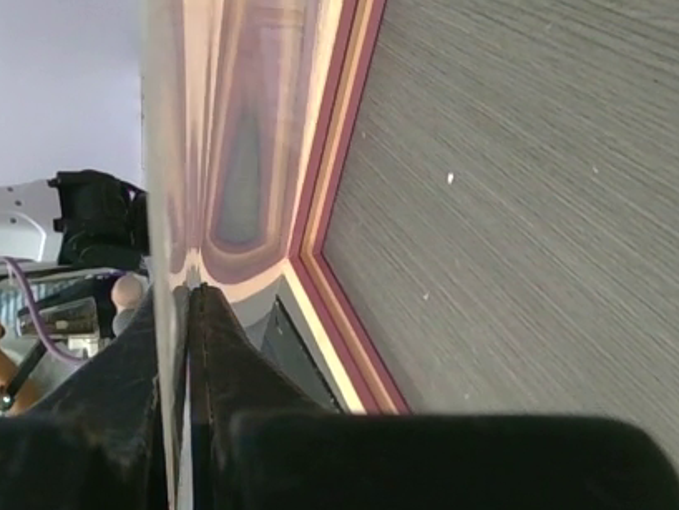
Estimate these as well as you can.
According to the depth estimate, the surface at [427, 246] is 35cm from the camera.
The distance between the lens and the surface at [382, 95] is 37cm.
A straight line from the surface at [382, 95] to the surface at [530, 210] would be 12cm long.
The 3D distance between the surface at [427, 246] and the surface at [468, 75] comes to 8cm.
